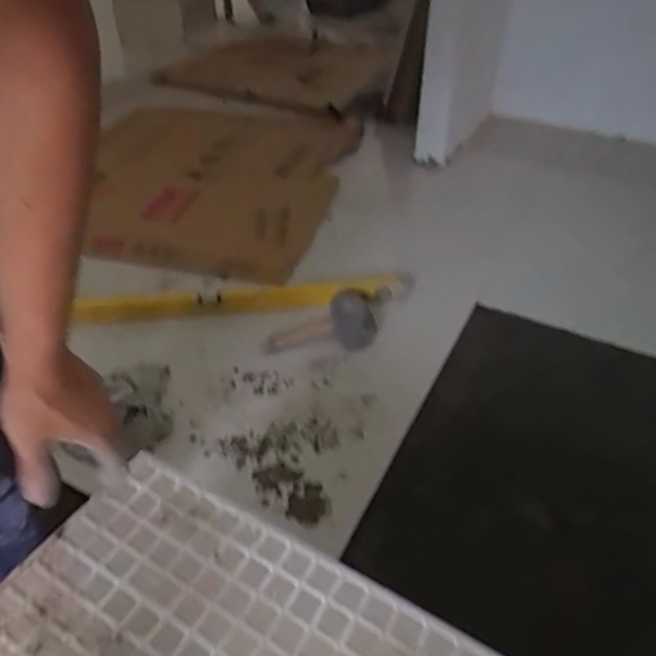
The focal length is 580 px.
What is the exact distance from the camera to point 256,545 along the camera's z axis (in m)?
0.551

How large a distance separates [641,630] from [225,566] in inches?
30.08

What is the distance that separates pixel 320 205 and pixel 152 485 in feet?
3.729

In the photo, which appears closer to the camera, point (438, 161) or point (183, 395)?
point (183, 395)

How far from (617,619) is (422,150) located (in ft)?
4.720

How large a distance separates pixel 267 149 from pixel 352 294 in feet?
3.011

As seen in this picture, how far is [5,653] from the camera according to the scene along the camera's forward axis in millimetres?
478

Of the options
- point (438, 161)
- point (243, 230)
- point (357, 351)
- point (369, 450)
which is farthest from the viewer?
point (438, 161)

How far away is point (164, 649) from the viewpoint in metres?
0.482

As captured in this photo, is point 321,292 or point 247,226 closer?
point 321,292

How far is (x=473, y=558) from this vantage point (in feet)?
3.639

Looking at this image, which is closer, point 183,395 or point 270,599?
point 270,599

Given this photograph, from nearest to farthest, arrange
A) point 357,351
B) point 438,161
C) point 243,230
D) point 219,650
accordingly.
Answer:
1. point 219,650
2. point 357,351
3. point 243,230
4. point 438,161

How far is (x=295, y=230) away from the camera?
61.59 inches

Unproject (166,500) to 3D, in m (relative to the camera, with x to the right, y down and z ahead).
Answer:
(-0.164, 0.176, 0.588)

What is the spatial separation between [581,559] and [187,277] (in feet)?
3.344

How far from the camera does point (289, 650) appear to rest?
18.92 inches

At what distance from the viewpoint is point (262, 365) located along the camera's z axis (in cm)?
116.3

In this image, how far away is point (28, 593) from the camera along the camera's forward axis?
517mm

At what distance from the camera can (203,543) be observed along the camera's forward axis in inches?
21.74

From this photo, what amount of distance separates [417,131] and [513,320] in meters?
0.814

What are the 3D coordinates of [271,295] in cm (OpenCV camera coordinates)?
(-12.8, -7.4, 129.9)

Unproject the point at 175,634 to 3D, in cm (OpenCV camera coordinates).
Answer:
(-13.0, 26.0, 49.1)
